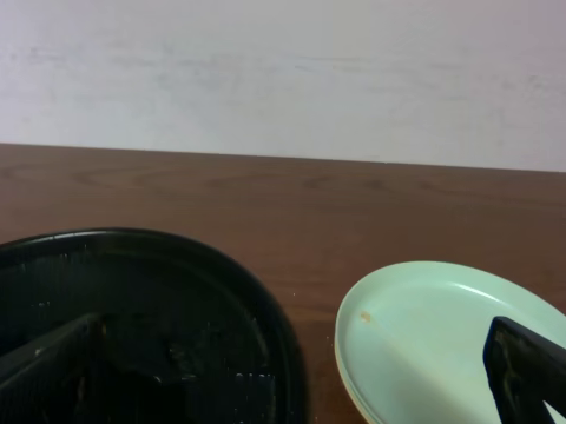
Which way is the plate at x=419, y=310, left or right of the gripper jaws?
right
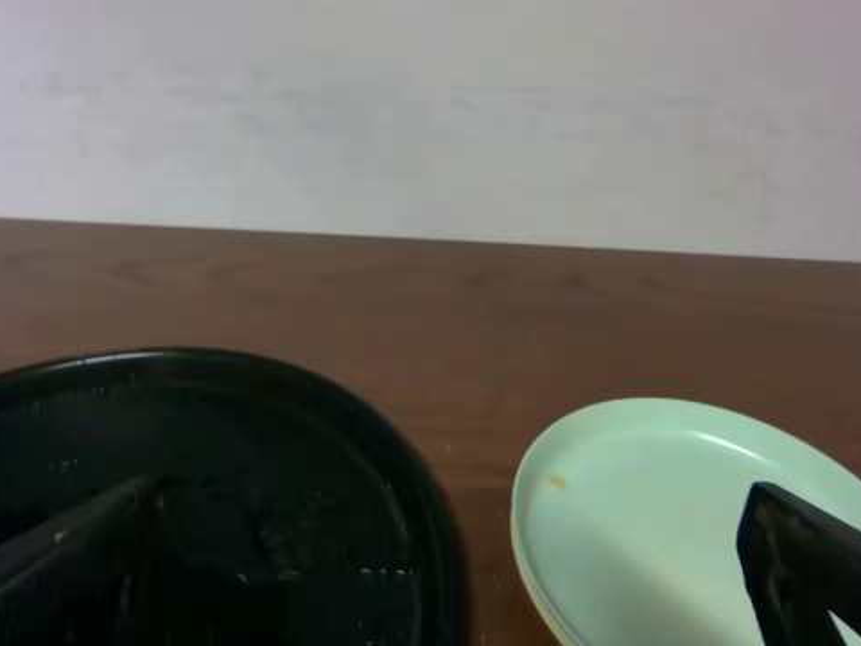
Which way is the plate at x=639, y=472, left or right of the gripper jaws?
right
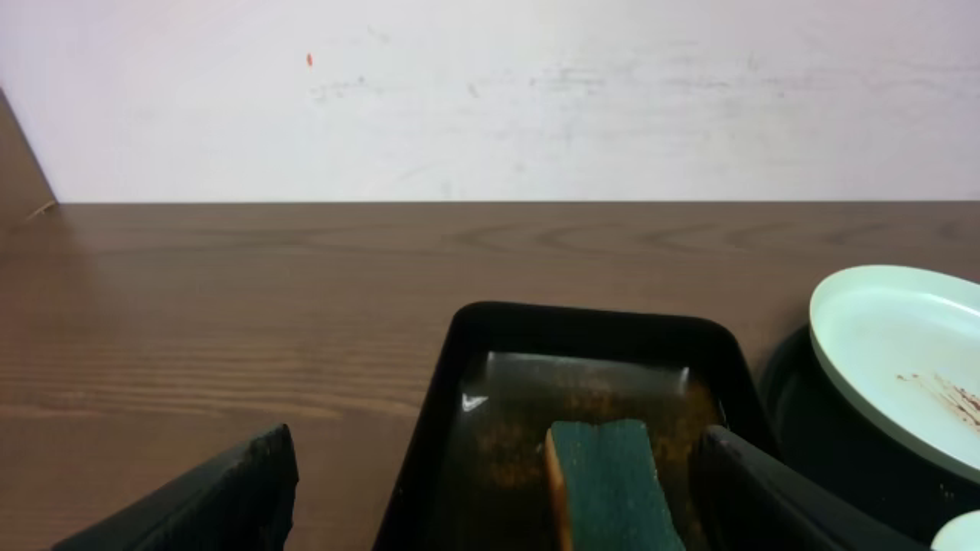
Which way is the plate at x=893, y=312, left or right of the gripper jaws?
right
